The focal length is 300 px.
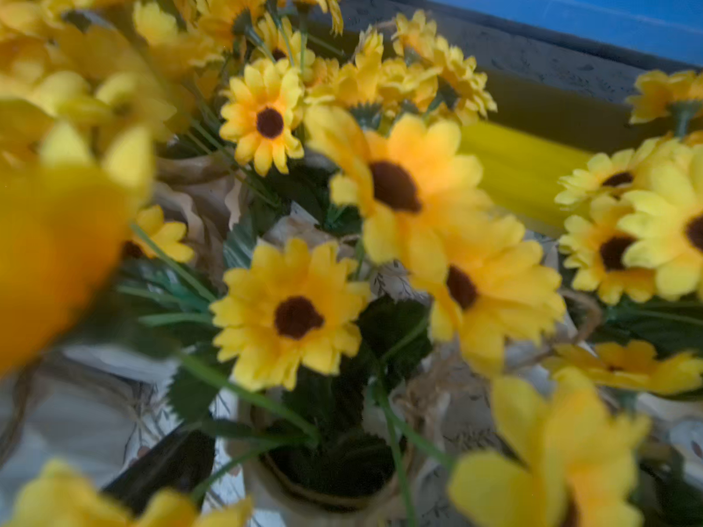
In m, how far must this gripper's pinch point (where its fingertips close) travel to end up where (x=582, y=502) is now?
0.058

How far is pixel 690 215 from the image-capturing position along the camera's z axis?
81mm

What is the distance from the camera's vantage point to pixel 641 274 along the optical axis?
90mm

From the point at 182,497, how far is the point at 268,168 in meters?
0.112

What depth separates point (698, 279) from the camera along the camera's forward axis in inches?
3.06

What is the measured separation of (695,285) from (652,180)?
0.031 metres

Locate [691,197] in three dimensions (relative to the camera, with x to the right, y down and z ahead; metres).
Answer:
(0.100, -0.018, 0.081)

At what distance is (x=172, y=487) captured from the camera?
0.077 meters

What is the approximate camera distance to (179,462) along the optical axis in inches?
3.12

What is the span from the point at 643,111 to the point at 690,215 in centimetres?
7.5

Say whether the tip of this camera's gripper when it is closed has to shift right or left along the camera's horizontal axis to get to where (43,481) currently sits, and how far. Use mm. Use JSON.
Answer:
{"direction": "left", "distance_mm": 62}

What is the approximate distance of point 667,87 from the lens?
11.5 cm

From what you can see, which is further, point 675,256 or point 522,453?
point 675,256

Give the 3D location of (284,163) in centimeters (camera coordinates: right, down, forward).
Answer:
(-2.9, -4.1, 13.2)

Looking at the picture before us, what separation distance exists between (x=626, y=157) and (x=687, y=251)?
0.178ft

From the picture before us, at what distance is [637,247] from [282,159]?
131mm

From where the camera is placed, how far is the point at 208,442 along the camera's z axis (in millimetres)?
93

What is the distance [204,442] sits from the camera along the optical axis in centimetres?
9.1

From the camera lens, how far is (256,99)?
132mm

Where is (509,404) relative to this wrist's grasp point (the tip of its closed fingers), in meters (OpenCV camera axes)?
(0.026, -0.023, -0.038)

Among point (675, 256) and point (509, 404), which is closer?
point (509, 404)

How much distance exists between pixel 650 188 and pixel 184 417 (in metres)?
0.155

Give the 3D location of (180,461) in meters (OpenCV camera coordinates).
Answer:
(-0.044, 0.048, 0.080)
